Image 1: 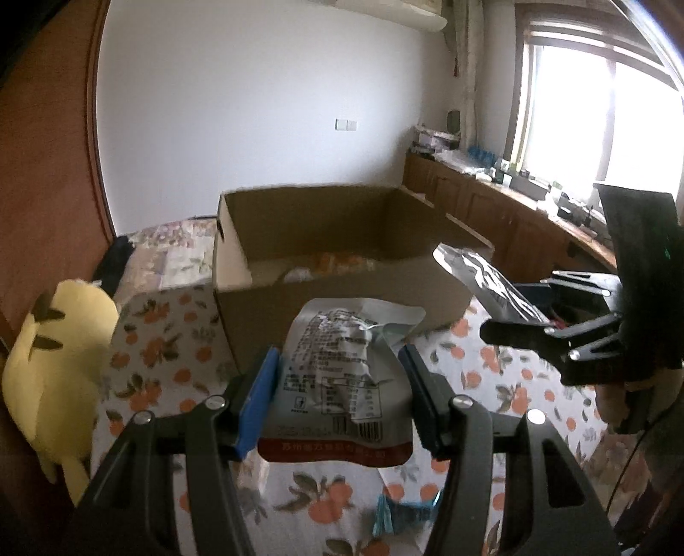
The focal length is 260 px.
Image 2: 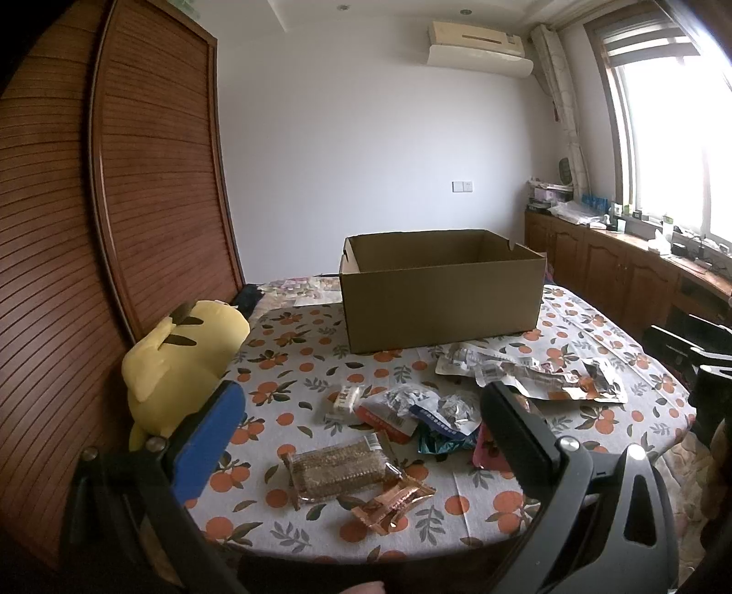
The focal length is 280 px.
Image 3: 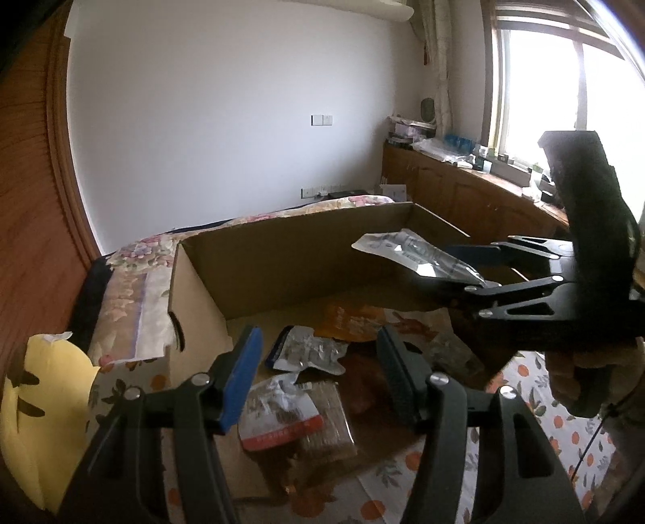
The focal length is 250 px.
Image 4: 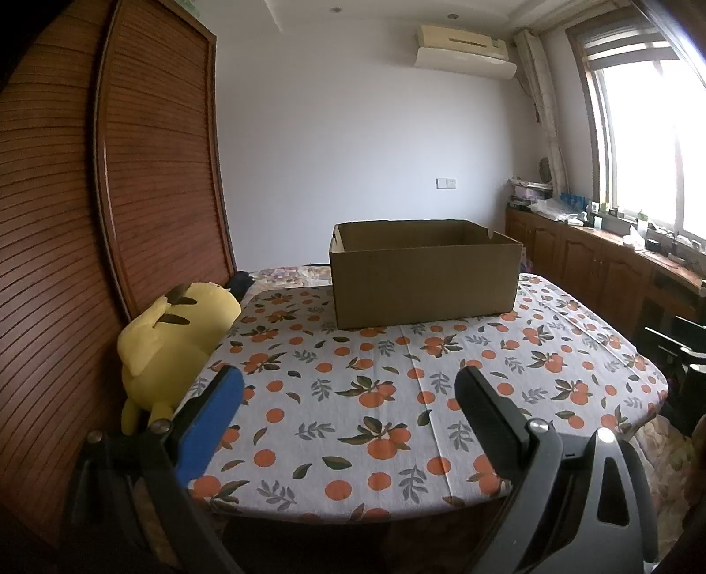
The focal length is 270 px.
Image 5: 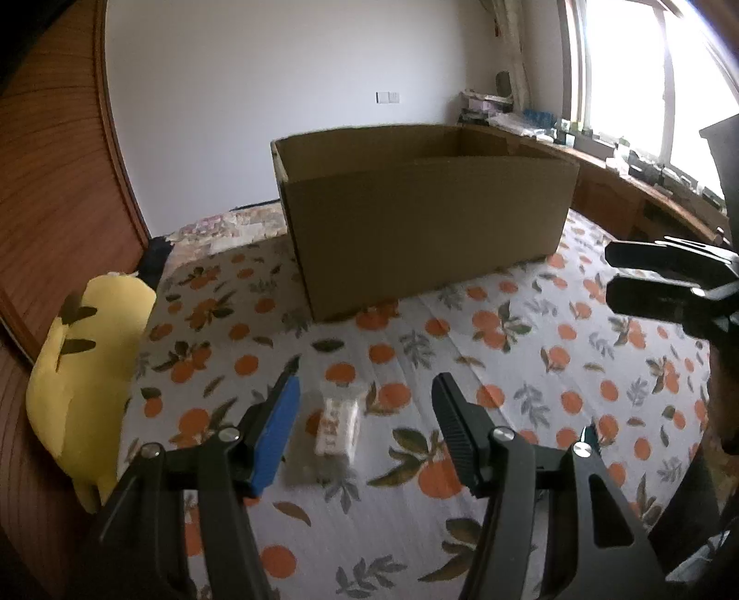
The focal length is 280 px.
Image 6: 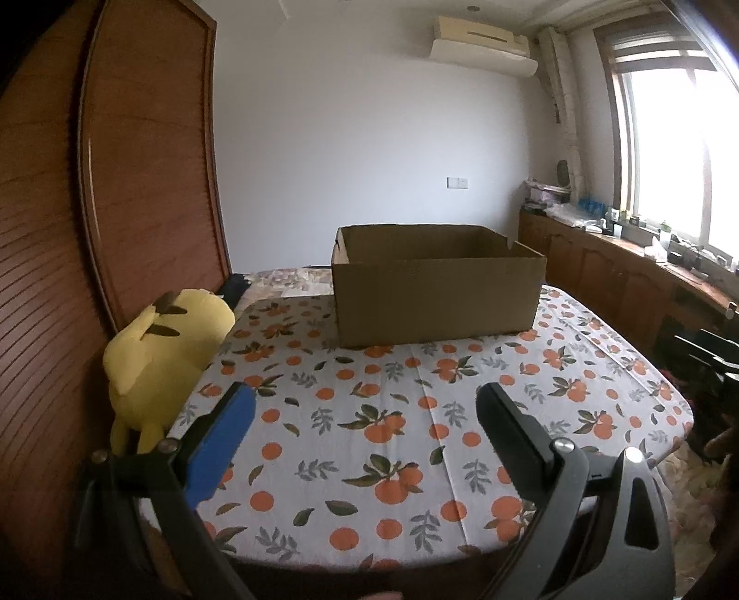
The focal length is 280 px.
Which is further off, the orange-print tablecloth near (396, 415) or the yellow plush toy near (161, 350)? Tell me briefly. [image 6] The yellow plush toy, I'd say.
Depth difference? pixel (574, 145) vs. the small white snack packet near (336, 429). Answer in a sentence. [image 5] Pixel (574, 145) is farther by 107.1 cm.
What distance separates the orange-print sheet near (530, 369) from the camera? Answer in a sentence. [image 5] I'd say 18.7 cm.
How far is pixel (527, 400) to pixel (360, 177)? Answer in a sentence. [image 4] My estimate is 206.3 cm.
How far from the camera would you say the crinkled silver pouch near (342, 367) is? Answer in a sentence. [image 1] I'd estimate 10.0 cm.
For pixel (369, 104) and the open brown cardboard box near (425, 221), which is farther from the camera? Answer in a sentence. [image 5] The farther one is pixel (369, 104).
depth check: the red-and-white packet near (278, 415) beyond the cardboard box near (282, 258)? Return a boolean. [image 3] False
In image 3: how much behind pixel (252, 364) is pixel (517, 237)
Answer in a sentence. It's 7.5 cm deeper.
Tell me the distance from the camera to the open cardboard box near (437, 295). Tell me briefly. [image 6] Around 36.1 cm.
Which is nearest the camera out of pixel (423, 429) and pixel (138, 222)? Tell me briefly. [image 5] Pixel (423, 429), by the look of it.
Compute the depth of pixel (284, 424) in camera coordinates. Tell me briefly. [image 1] Around 8.9 cm.
